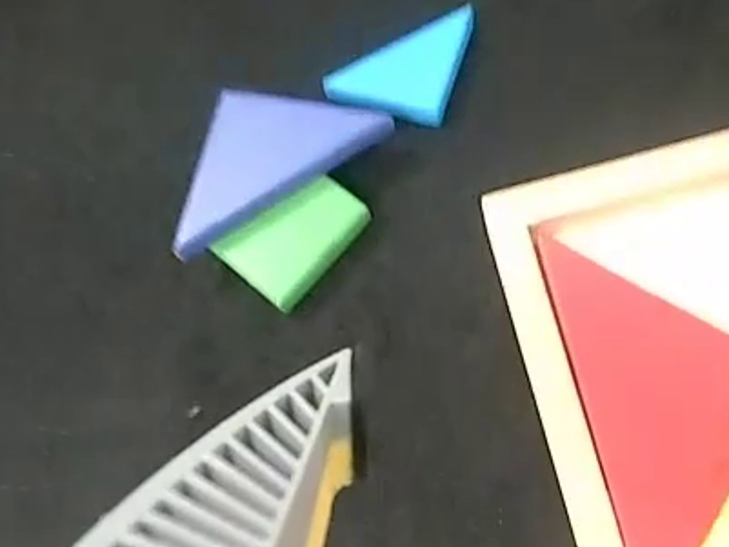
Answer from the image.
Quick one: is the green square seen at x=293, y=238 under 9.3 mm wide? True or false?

False.

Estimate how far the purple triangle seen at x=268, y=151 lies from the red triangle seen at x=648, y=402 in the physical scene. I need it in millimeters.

I get 111 mm.

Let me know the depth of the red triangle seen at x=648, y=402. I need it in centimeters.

The red triangle seen at x=648, y=402 sits about 19.2 cm away.

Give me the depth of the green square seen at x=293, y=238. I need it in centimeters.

That's 21.2 cm.

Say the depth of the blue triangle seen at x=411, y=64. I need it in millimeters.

Its depth is about 223 mm.

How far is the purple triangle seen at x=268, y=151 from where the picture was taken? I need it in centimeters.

Depth: 21.2 cm.

